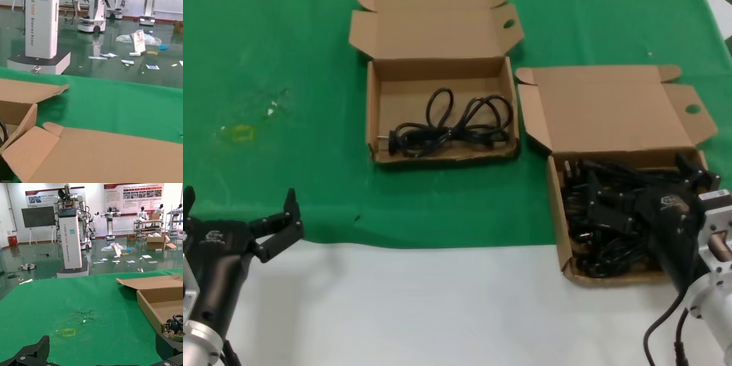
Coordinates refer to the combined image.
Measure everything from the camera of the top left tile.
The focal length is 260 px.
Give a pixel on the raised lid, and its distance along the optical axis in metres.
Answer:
(133,168), 0.374 metres

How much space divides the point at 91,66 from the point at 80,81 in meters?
2.75

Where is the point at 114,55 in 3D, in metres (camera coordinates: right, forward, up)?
(0.357, 4.046, 0.568)

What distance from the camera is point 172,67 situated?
12.201 feet

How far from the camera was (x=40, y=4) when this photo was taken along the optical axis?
2.43 m

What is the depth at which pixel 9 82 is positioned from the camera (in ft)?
2.29

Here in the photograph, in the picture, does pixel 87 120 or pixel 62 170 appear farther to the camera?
pixel 87 120

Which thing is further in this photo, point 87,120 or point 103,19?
point 103,19

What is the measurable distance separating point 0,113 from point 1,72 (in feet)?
0.97

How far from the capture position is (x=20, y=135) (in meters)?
0.40

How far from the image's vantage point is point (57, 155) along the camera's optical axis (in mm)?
379

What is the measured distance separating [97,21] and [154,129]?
16.959ft

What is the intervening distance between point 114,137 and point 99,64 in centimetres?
315.7

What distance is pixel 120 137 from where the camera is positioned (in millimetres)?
481

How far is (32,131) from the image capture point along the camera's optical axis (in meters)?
0.41

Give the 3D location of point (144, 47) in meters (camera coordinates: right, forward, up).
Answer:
(0.947, 4.563, 0.791)

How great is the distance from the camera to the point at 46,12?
2.45 metres
